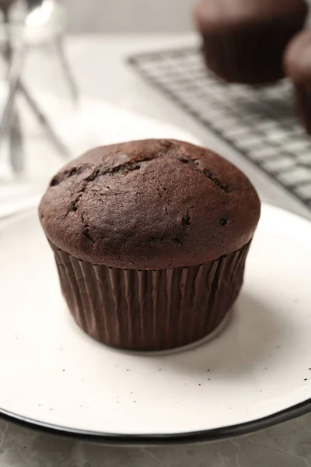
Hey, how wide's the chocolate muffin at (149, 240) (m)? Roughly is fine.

Probably around 0.07 m.

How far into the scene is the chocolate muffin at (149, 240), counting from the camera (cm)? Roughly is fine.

I'd estimate 30 cm.

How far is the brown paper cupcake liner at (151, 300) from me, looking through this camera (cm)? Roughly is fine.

Depth: 32 cm.

